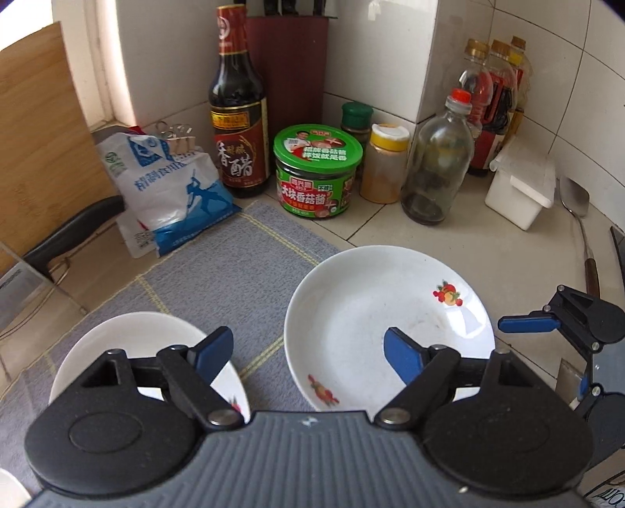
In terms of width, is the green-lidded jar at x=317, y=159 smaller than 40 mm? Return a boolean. false
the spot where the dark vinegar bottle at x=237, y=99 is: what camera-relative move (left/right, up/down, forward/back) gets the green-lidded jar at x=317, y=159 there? 86 mm left, then 66 mm up, then 24 mm back
